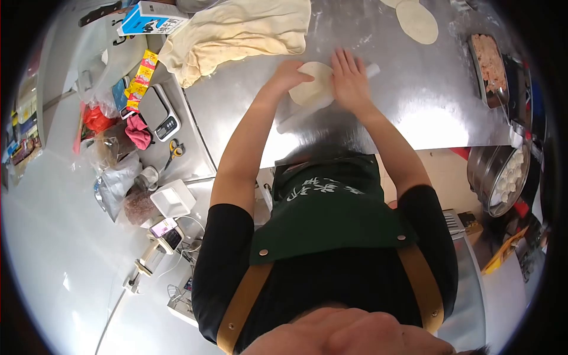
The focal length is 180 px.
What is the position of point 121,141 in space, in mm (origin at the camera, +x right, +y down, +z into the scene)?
(-703, -193, 576)

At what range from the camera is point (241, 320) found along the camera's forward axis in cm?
17.5

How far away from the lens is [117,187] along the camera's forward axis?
0.585 metres

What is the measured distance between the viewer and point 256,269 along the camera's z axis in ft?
0.705

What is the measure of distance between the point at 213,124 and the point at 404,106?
56.8 cm

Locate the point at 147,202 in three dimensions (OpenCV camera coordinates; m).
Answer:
(-0.622, 0.087, 0.705)

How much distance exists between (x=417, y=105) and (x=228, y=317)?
615 mm

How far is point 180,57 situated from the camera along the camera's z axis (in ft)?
1.304

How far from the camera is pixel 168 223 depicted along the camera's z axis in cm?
81.9

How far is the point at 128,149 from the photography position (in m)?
0.618

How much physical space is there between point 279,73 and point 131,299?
49.85 inches

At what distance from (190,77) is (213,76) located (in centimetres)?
6.9

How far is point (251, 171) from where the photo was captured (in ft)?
1.100

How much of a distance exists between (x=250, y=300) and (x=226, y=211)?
144 millimetres

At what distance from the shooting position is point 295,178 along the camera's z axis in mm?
490

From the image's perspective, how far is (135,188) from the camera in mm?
681

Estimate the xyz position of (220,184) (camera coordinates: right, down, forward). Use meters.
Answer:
(-0.102, 0.000, 0.312)
